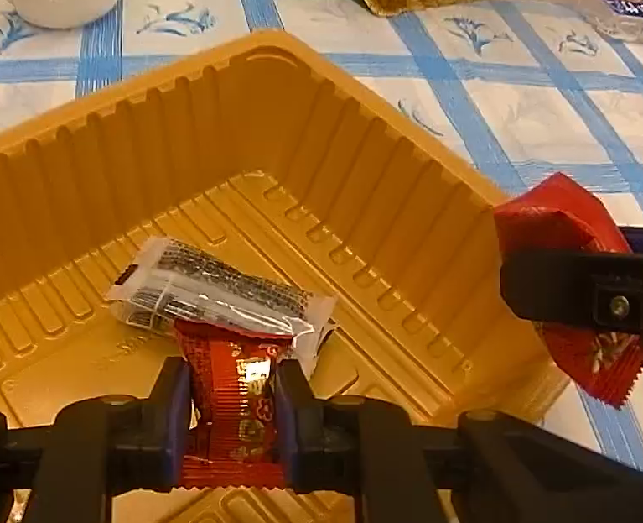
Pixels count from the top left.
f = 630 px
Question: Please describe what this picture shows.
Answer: The picture shows black gripper jaws around a red packet above a yellow-orange plastic tray that also holds a clear and white wrapped item, with a second red packet held at the right, all over a blue and white patterned tablecloth.

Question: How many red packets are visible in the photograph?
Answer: Two red packets are visible.

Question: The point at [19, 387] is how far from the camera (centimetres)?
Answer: around 22.8 centimeters

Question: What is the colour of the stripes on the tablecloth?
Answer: The stripes on the tablecloth are blue.

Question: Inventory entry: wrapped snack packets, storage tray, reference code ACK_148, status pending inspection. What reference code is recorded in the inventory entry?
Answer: ACK_148

